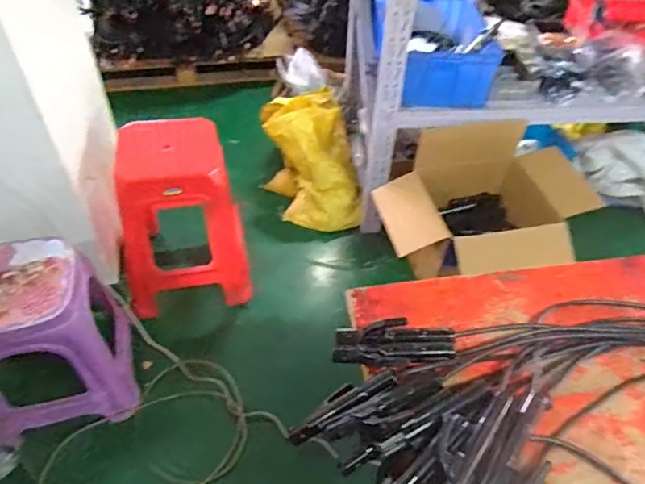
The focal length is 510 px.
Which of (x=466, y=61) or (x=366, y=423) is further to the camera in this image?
(x=466, y=61)

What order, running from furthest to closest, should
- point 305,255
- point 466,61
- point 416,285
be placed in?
point 305,255
point 466,61
point 416,285

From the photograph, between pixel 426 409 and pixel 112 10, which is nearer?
pixel 426 409

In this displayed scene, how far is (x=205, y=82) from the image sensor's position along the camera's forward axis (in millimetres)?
2647

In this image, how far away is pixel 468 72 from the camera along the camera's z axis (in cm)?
160.0

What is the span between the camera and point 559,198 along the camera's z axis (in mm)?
1855

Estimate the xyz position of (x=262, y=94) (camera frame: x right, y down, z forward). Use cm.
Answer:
(-28.9, -71.3, 246.7)

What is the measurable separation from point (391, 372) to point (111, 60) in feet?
7.399

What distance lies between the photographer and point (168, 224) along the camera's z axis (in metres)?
1.805

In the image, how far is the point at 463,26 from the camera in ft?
6.484

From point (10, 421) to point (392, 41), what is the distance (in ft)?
4.909

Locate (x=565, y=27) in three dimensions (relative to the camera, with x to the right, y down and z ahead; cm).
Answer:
(103.1, -90.7, 211.3)

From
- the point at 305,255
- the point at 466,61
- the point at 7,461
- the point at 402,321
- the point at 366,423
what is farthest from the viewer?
the point at 305,255

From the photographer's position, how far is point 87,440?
141.4cm

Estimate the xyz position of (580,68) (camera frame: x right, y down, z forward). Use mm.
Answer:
(910, -611, 1759)

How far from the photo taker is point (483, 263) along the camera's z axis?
1.528 m

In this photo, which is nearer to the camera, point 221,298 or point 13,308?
point 13,308

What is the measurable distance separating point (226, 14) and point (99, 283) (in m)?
1.605

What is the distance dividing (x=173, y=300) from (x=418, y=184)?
2.953ft

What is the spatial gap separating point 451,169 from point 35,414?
1.518 meters

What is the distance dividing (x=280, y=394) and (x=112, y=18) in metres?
1.822

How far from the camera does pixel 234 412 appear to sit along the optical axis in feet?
5.012

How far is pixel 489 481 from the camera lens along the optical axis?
657 mm
